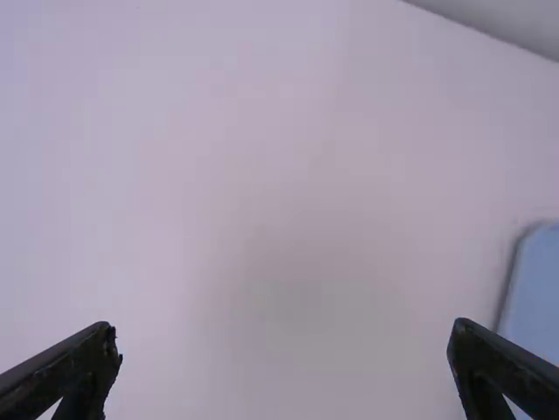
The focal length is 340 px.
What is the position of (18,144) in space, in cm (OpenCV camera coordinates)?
(-18.8, -5.0, 24.3)

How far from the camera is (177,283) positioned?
0.241 metres

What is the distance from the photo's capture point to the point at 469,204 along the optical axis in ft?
0.884

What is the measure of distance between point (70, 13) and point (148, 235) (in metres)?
0.183

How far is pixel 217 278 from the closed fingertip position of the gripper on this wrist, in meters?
0.156

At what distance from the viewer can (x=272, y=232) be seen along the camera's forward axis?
0.252 m

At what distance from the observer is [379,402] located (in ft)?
0.795

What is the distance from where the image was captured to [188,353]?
235mm

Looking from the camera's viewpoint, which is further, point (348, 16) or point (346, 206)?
point (348, 16)

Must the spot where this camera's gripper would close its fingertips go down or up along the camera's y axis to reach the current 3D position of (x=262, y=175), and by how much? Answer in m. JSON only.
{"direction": "up", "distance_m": 0.064}

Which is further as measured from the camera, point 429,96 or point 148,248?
point 429,96

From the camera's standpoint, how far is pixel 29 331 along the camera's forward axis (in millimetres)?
227

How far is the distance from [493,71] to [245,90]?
212mm

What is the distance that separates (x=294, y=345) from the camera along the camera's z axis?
242mm

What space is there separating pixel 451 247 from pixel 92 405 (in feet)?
0.832

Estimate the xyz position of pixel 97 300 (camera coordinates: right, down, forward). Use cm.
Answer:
(-12.6, 5.9, 23.4)

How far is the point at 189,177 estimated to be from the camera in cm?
25.2

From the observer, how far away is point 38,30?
0.841 ft

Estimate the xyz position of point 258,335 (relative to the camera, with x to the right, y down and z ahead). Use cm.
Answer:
(-1.5, 8.5, 24.1)

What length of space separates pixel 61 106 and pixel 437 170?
0.951 ft

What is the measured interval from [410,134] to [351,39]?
9.2 centimetres

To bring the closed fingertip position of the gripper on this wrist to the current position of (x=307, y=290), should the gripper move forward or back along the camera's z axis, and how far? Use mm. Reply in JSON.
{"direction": "forward", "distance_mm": 153}

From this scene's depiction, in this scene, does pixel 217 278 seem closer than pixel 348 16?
Yes

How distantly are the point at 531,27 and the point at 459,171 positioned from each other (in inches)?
6.02

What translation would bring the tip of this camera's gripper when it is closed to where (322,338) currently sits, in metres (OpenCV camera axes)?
(0.029, 0.054, 0.150)
